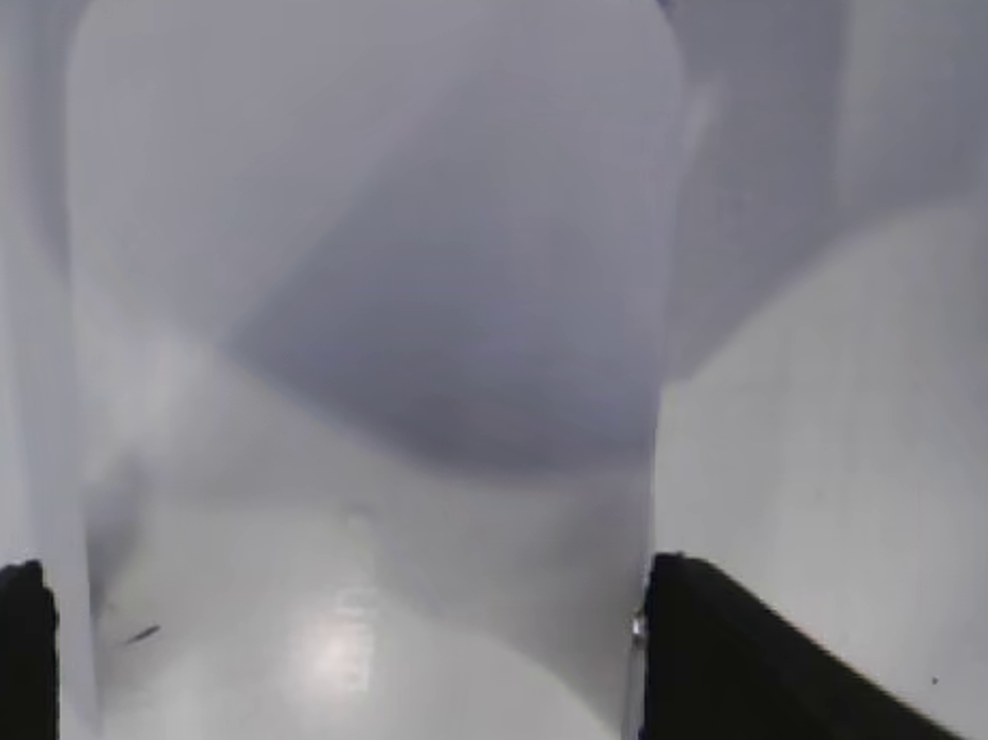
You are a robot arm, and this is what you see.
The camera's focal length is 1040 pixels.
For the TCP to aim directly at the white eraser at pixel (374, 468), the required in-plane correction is 0.3 cm right and 2.1 cm up.
